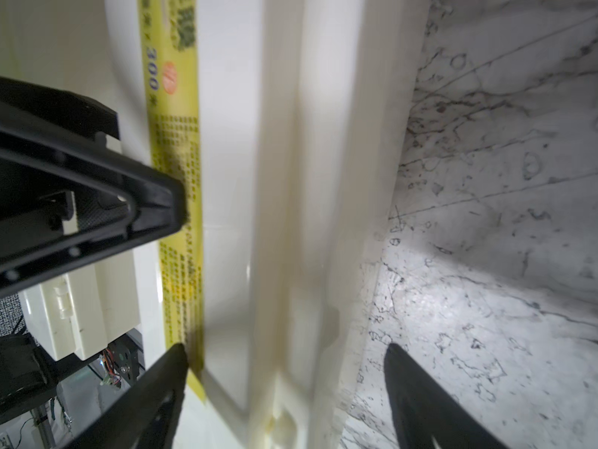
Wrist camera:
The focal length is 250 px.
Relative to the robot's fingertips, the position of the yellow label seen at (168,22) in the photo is higher.
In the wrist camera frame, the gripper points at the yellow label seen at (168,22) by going up.
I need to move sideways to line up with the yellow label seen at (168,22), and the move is 34 millimetres to the left.
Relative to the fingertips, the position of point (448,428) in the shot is lower.
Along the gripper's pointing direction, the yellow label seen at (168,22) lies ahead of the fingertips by 22 millimetres.
